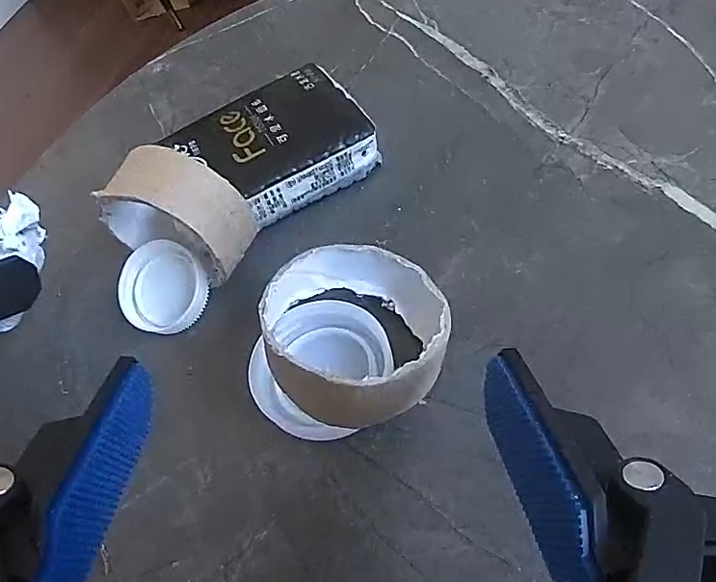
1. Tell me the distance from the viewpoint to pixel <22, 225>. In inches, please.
6.6 in
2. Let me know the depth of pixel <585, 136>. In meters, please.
0.192 m
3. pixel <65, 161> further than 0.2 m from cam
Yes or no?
yes
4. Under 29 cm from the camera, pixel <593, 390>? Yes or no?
yes
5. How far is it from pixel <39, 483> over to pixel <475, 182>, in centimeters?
16.0 cm
